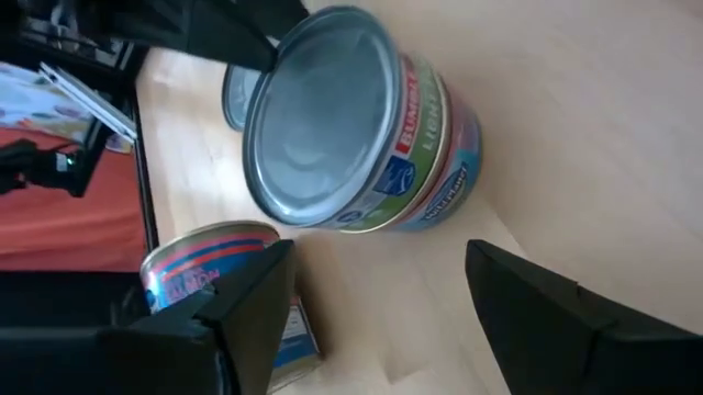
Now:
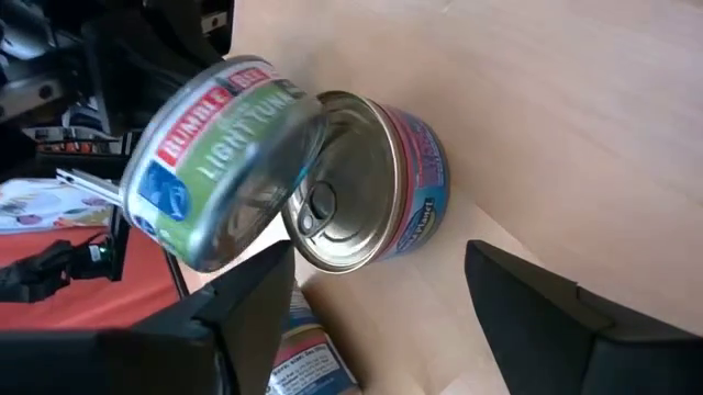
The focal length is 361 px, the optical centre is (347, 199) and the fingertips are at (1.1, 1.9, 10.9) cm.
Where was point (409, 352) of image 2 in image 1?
[380, 331]
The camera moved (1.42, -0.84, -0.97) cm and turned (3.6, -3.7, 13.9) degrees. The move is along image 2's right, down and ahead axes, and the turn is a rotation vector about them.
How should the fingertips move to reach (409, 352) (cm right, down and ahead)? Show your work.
Same point in image 1: (380, 331)
Lens distortion: small
With the camera's turn undone = (380, 331) rotated by (-3.6, 3.7, -13.9) degrees = (439, 344)
Parallax in x = 439 - 409 = 30 px
Pixels from centre = 439 - 347 = 92 px
Depth = (focal length * move right - pixels from centre * move ahead) / parallax = (361 * 1.42 - 92 * (-0.97)) / 30 = (512.62 - (-89.24)) / 30 = 601.86 / 30 = 20.1 cm
Right of the camera = (x - centre x) * depth / focal length = (409 - 347) * 20.1 / 361 = 3.5 cm
Down from the camera = (y - centre y) * depth / focal length = (352 - 199) * 20.1 / 361 = 8.5 cm
Offset = (right, down, depth) - fingertips = (3.5, 8.5, 20.1) - (1.1, 1.9, 10.9) = (2.4, 6.6, 9.2) cm
Would closing now pinch that exact spot? no
